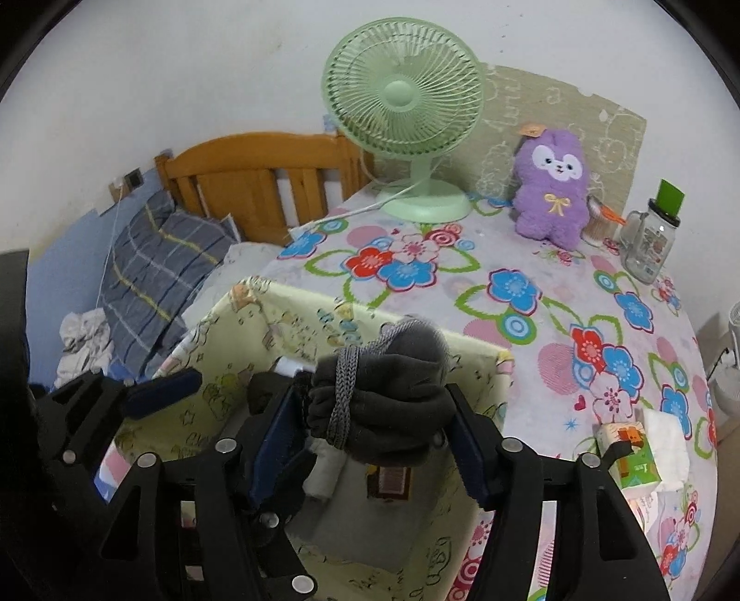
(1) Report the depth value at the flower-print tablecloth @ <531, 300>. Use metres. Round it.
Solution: About 0.31 metres
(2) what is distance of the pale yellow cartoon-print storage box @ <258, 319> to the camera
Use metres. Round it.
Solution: About 0.22 metres
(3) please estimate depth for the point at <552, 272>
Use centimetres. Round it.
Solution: About 34 centimetres
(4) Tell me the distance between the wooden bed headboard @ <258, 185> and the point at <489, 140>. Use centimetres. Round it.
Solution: About 62 centimetres
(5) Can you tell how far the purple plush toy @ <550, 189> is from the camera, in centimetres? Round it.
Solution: About 35 centimetres
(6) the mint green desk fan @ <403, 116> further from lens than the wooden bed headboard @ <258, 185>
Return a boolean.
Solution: False
